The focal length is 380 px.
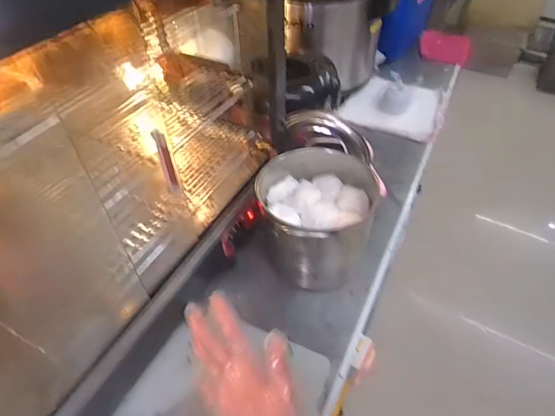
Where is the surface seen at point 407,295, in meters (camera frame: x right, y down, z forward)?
(0.453, 0.306, 1.333)

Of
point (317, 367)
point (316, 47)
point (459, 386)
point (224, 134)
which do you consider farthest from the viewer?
point (459, 386)

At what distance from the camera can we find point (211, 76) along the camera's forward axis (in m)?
0.76

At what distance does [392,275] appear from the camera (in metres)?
1.36

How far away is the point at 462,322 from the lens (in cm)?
127.1

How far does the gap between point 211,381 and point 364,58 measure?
1018mm

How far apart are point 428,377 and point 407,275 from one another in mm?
359

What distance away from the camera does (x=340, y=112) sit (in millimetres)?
1253

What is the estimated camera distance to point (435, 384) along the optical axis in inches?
51.60

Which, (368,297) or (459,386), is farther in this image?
(459,386)

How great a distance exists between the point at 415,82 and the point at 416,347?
0.89 meters

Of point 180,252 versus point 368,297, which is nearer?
point 180,252

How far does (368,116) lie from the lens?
1203 millimetres

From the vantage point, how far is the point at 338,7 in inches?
40.81

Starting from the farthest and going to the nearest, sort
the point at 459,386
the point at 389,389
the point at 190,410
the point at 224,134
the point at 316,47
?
the point at 389,389
the point at 459,386
the point at 316,47
the point at 224,134
the point at 190,410

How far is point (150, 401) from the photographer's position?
60.3 centimetres

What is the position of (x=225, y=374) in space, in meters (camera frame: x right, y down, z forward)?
(-0.060, 0.191, 0.437)

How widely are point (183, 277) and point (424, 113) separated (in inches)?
33.52

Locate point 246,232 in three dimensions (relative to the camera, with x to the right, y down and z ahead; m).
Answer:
(-0.061, 0.049, 0.749)

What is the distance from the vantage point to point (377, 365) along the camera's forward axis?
1.41 m

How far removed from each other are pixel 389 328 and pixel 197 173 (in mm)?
957

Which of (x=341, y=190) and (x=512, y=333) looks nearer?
(x=341, y=190)

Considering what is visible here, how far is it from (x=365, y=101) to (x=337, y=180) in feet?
1.72
